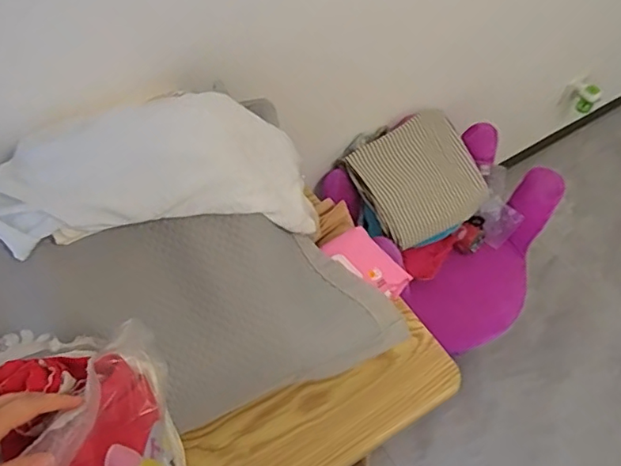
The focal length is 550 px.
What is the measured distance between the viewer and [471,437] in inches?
56.27

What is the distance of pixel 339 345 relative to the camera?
720 millimetres

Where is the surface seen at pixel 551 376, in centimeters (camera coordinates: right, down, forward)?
(64.1, 38.3, 154.0)

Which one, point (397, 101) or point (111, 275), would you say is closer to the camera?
point (111, 275)

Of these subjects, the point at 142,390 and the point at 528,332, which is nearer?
the point at 142,390

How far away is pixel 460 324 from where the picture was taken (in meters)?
1.363

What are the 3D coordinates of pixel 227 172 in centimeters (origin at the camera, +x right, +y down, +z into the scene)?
(-10.6, -7.7, 69.3)

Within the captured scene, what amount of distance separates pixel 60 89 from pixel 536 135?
1575 millimetres

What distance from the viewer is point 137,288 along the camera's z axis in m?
0.675

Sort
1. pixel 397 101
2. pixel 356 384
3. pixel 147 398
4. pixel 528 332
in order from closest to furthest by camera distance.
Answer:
pixel 147 398
pixel 356 384
pixel 397 101
pixel 528 332

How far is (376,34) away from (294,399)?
0.689 metres

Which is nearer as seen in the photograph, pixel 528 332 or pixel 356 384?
pixel 356 384

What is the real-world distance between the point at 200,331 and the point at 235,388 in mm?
93

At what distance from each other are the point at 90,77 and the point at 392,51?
66.0 centimetres

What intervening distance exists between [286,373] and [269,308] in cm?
9.6

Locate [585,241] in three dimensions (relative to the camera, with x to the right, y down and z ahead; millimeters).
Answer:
(820, 26, 1731)

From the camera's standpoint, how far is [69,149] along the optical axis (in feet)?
2.235

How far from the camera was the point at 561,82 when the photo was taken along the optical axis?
1666mm

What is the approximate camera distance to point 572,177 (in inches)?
74.03

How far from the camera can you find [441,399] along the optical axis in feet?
2.601

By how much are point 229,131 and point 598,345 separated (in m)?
1.313

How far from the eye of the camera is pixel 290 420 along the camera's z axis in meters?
0.769

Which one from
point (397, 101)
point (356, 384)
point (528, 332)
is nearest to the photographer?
point (356, 384)
